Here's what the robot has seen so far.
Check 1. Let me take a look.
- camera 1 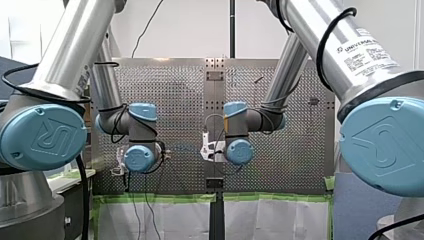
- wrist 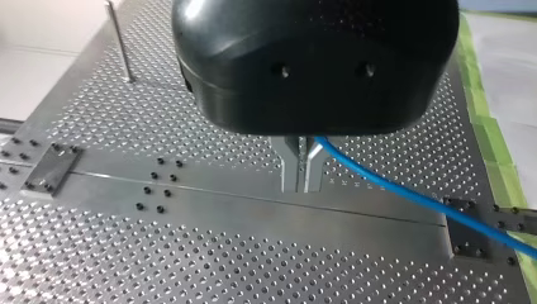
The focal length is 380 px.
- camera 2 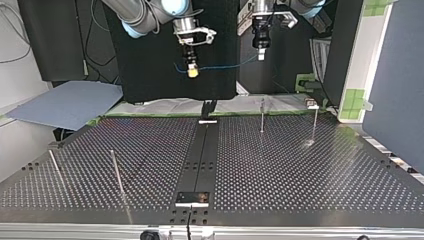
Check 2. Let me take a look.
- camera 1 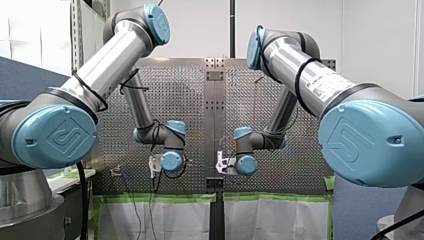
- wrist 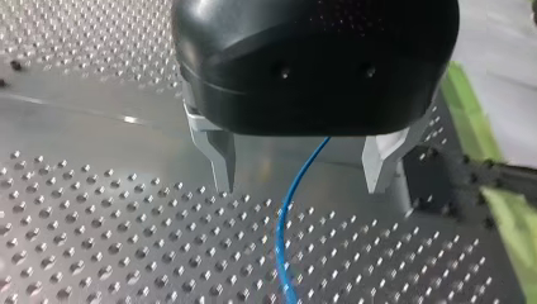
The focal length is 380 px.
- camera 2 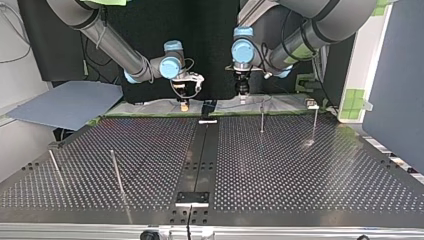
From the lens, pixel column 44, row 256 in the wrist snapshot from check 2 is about 277 mm away.
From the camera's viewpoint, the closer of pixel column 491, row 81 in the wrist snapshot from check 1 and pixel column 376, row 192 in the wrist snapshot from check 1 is pixel column 376, row 192 in the wrist snapshot from check 1.
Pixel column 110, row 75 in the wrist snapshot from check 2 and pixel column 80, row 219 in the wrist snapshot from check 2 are 188 mm apart.
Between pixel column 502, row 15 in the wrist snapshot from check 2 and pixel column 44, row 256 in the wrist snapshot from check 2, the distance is 895 mm.
